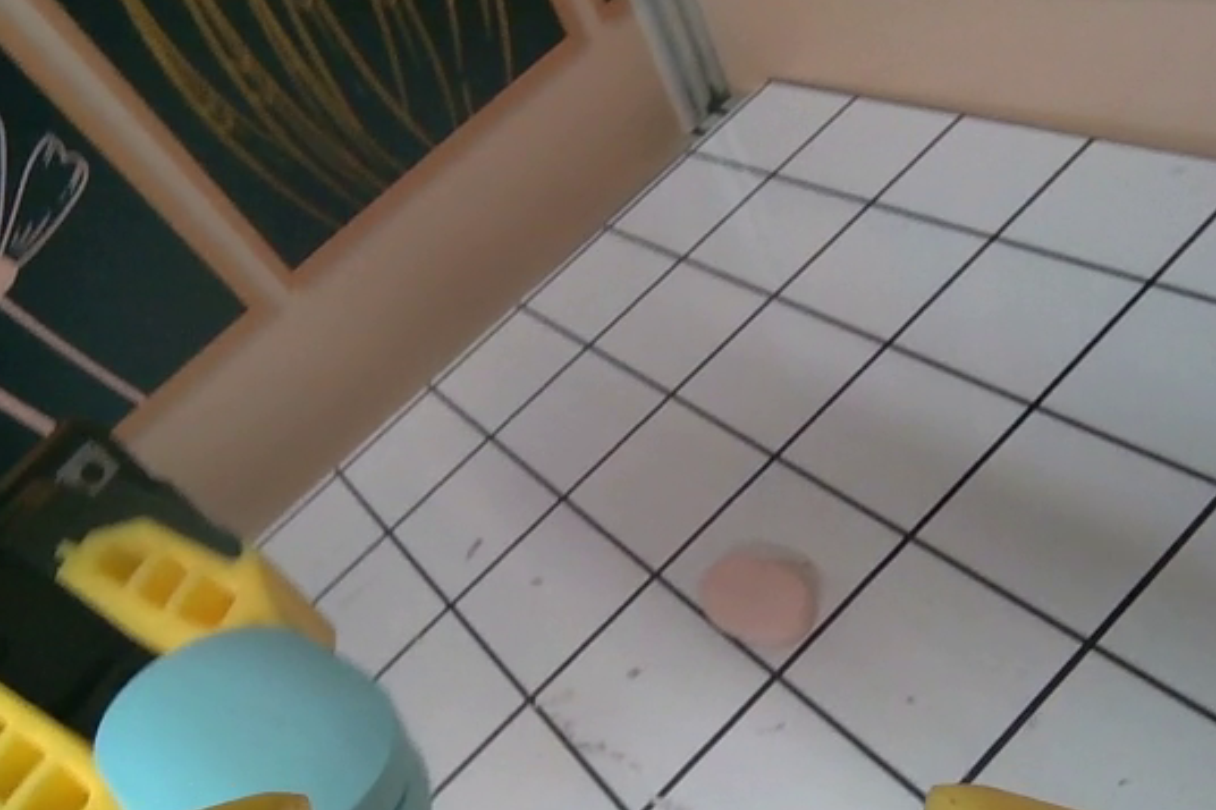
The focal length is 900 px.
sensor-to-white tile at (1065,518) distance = 43.0 cm
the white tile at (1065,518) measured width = 9.0 cm
